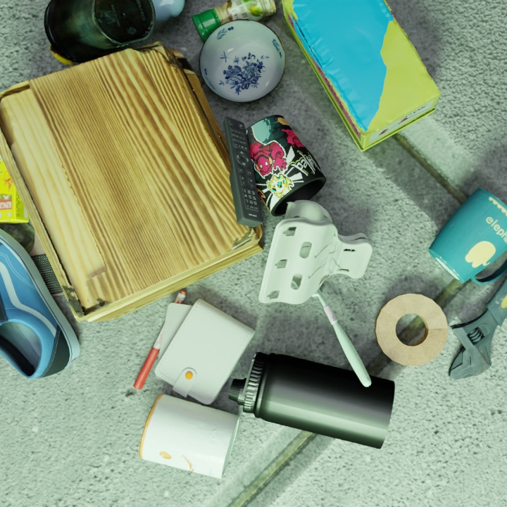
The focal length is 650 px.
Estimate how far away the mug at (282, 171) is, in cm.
82.9
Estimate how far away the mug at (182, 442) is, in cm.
81.6
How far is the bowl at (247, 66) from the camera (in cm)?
86.8
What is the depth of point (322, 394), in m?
0.772
